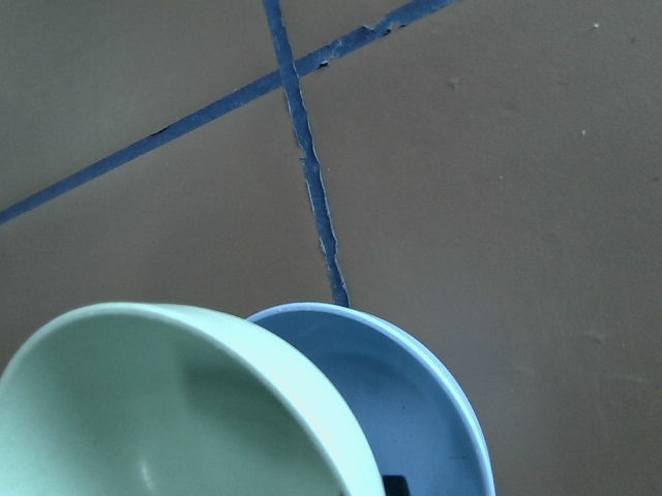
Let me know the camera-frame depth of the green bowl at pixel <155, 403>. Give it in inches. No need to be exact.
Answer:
7 in.
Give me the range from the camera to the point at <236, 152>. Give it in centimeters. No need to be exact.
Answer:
27 cm.
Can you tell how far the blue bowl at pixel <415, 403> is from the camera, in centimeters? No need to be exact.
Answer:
22 cm.
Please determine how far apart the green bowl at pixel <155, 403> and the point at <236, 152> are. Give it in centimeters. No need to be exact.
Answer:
15 cm.
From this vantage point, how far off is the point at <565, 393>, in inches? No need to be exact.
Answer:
8 in.
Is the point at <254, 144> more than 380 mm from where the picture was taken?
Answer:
No.
